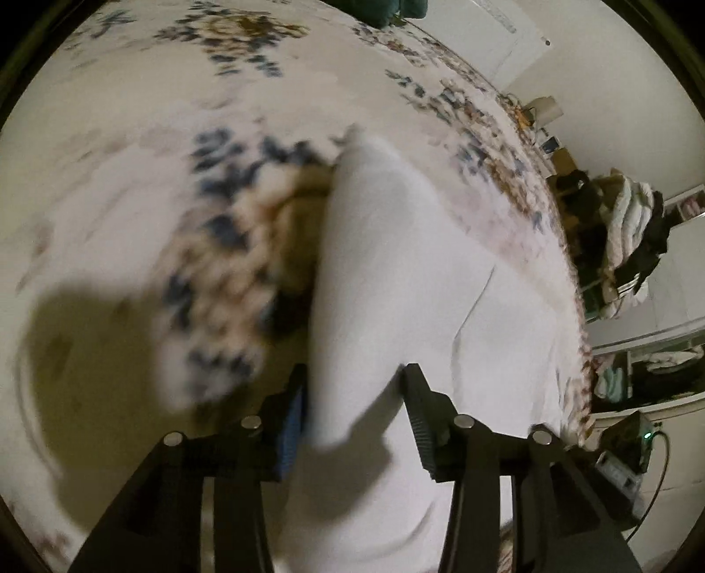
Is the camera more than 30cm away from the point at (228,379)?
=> no
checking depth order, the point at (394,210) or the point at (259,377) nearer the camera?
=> point at (259,377)
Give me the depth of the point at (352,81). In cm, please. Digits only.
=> 21.4
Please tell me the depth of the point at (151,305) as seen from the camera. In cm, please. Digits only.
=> 9.4
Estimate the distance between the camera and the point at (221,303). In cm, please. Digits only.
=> 11.2
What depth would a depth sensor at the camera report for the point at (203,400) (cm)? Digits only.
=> 9.7
